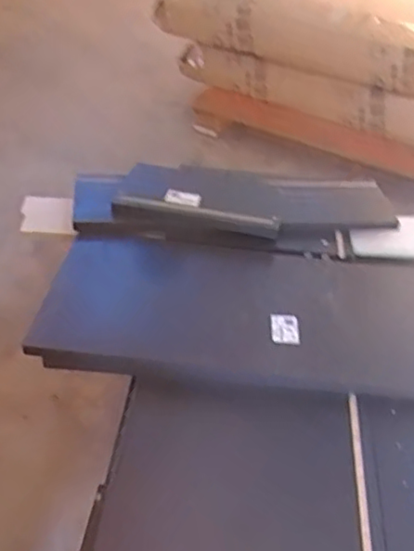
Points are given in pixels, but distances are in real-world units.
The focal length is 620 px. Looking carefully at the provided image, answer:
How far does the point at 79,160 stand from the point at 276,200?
111.9 centimetres

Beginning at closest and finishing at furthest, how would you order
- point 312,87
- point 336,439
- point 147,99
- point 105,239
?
point 336,439 < point 105,239 < point 312,87 < point 147,99

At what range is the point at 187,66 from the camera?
207.2 centimetres

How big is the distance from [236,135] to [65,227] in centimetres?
100.9

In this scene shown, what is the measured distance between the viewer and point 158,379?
34.67 inches

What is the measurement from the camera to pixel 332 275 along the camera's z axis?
107.1 centimetres

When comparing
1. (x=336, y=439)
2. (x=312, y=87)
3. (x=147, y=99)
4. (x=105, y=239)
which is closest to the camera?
(x=336, y=439)

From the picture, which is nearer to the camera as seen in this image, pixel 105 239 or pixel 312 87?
pixel 105 239

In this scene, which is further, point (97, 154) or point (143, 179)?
point (97, 154)

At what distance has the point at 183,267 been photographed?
3.592 ft

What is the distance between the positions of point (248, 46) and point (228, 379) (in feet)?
4.191

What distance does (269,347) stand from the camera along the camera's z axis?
92.7 cm

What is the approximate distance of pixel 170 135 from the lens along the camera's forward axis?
209.6 centimetres

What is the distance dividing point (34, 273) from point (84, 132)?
87.8 centimetres

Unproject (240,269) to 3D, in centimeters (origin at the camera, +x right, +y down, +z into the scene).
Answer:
(6.0, -0.9, 106.8)

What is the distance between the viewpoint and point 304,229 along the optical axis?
1156 millimetres

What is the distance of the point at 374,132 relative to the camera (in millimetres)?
1855

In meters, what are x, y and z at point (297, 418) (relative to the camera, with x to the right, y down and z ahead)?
(0.125, 0.199, 0.832)

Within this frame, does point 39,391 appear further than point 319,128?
No

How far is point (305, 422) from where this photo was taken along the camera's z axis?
2.719 feet

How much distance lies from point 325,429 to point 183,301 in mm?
328

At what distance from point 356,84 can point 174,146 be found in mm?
612

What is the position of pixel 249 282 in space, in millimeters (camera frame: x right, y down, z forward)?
(72, 13, 1044)
